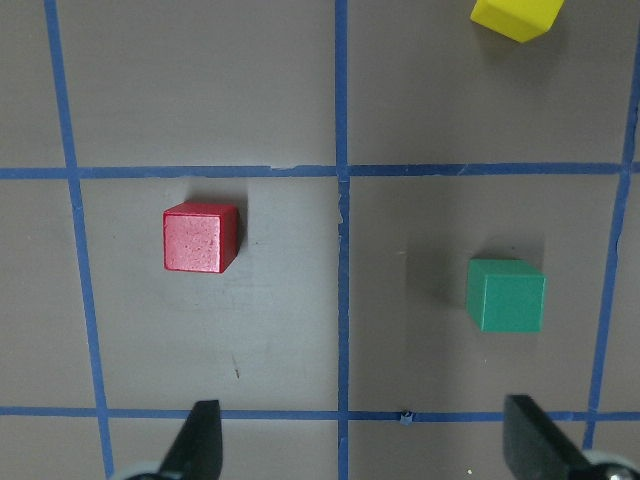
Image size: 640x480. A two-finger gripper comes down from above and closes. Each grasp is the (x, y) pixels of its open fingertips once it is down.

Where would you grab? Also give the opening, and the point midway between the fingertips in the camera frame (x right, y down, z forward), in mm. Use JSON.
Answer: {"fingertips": [[158, 231], [250, 234]], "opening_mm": 79, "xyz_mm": [-101, -8, 396]}

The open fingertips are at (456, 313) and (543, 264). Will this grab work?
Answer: Yes

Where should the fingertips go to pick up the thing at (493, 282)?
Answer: [[463, 326], [539, 255]]

